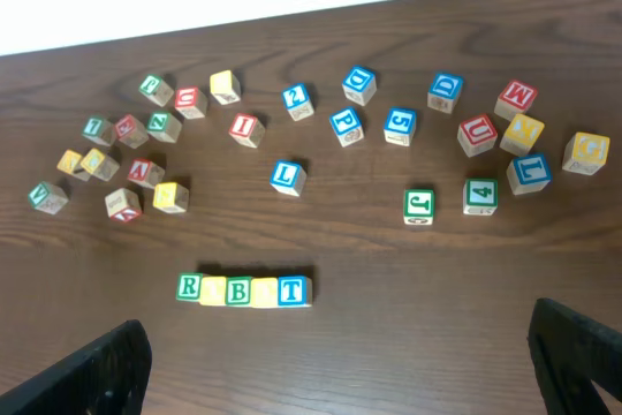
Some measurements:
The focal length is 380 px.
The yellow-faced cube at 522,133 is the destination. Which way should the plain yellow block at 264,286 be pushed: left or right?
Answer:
Right.
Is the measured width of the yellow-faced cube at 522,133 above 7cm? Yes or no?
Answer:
No.
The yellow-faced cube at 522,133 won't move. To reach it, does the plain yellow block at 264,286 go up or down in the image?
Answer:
Up.
